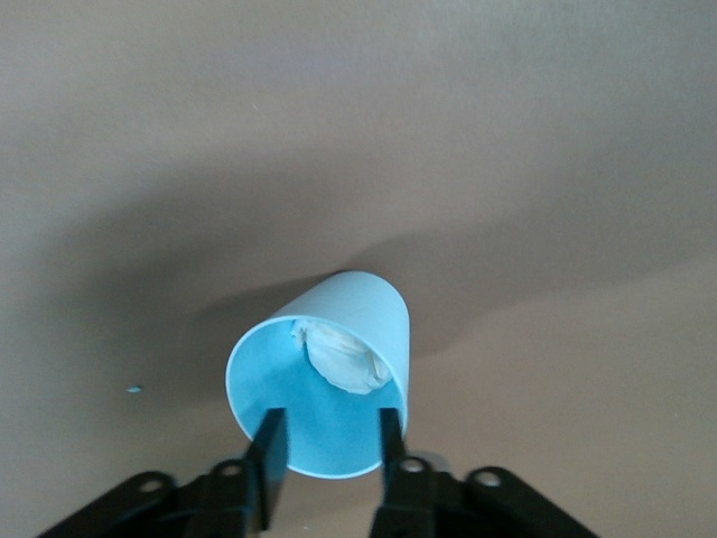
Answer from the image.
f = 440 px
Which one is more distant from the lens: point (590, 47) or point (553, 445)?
Point (553, 445).
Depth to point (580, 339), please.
26.2 cm.
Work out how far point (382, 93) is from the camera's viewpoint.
21.0 cm.
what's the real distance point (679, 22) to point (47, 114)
30.5 cm.
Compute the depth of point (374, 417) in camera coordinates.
21.2 cm.
